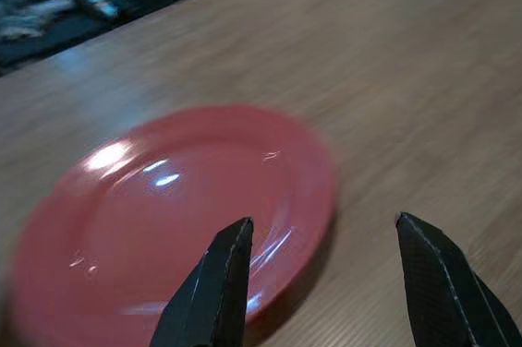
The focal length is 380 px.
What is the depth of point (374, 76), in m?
0.375
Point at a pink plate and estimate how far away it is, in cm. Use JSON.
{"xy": [170, 218], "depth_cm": 28.2}
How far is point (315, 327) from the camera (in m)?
0.209
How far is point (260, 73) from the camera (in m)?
0.421
